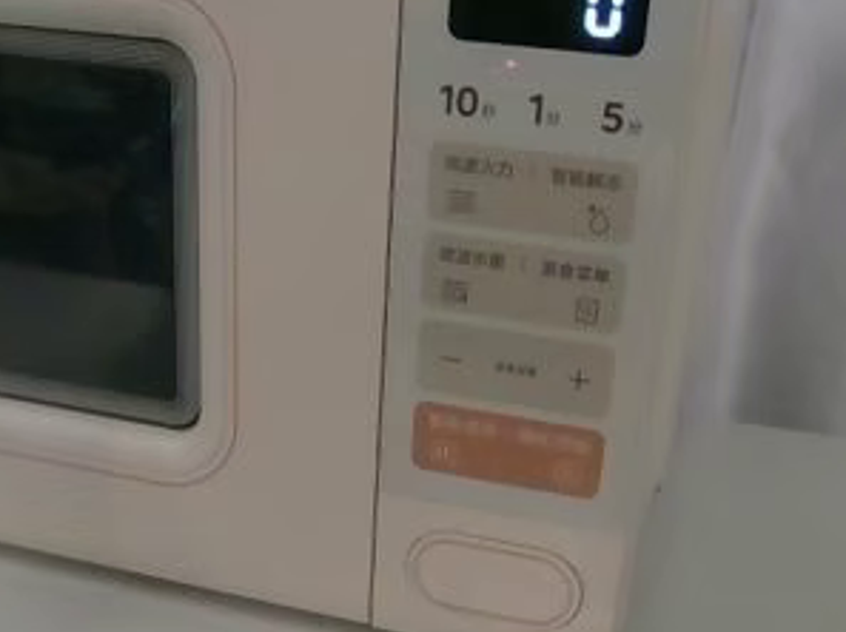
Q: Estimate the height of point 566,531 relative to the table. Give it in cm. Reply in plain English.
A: Its height is 6.5 centimeters.
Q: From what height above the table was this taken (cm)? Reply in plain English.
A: It's 24.0 centimeters up.
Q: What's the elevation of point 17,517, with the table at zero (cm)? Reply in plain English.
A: Its height is 2.4 centimeters.
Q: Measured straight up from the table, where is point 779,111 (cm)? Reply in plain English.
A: It's 14.9 centimeters up.
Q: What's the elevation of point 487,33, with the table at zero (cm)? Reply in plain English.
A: Its height is 20.7 centimeters.
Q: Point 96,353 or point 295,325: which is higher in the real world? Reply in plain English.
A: Point 295,325 is higher.
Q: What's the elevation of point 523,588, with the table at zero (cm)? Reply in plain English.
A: Its height is 4.1 centimeters.
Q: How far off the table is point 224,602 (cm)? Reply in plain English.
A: It's 0.0 centimeters up.
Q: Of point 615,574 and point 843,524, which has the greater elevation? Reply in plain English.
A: It's point 615,574.
